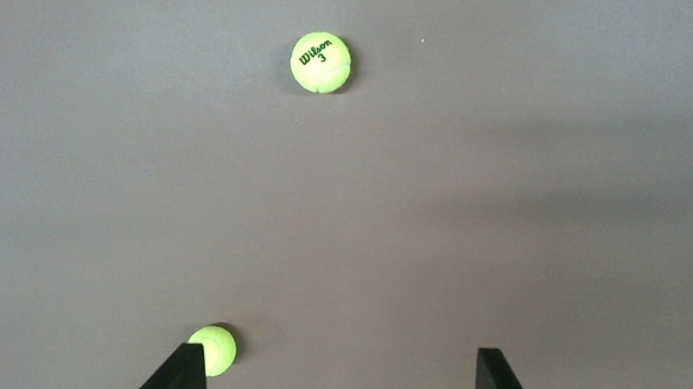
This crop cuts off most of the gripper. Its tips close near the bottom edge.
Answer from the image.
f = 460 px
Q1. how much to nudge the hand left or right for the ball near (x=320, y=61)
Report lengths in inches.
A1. left: 1.8 inches

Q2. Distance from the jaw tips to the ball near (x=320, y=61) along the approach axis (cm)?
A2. 36.5 centimetres

